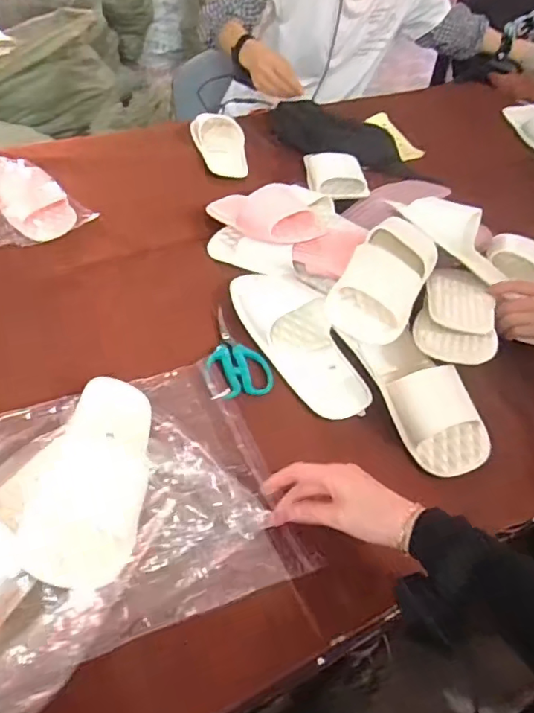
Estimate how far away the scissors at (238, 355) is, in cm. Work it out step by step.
Edge pixels: (220, 306), (220, 398)
True span across the view ~ 12.1 cm
Apparent span = 398 - 306 = 92 px
Focal length ~ 550 px
Depth = focal length * true span / apparent span = 550 * 12.1 / 92 = 72.3 cm
